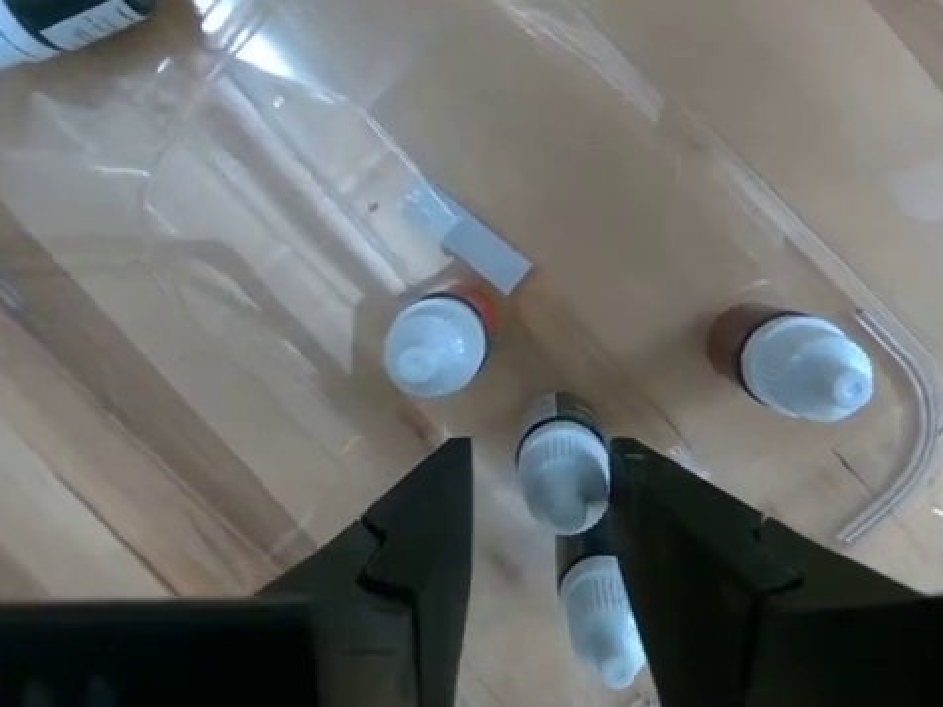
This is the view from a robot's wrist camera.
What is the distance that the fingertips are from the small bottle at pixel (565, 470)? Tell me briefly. About 0.004 meters.
